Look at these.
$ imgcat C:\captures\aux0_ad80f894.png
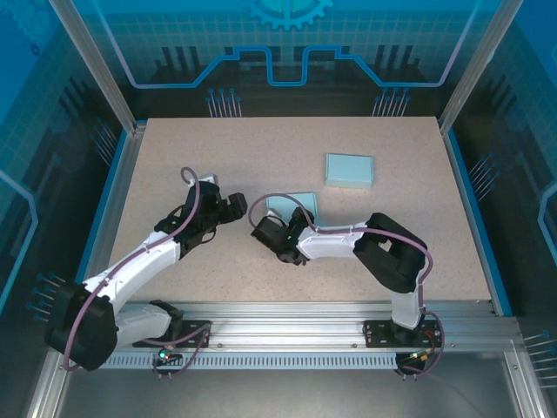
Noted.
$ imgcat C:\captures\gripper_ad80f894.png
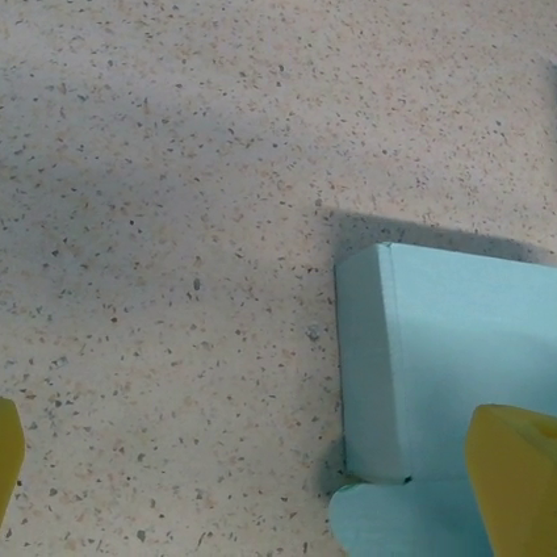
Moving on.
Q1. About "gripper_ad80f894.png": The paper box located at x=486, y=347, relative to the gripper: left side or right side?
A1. right

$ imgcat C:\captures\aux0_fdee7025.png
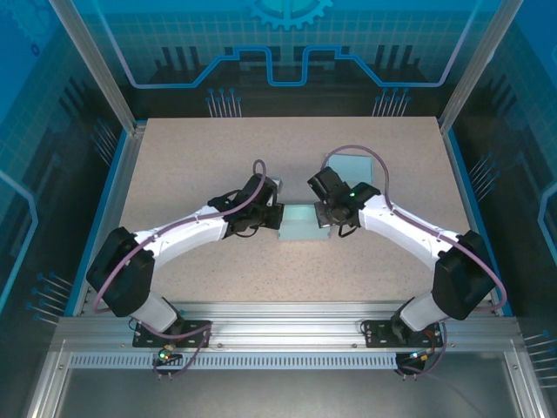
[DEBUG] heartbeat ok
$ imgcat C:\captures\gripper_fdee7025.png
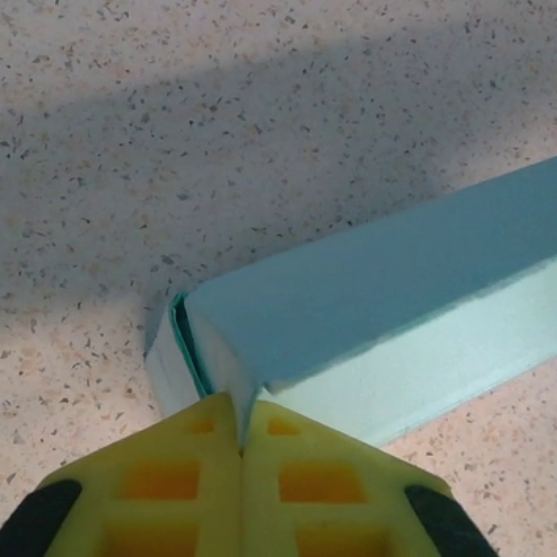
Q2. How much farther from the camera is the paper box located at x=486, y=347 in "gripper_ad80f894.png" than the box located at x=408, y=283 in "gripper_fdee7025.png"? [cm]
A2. 13.8

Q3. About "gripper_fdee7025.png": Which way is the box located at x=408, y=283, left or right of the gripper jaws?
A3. right

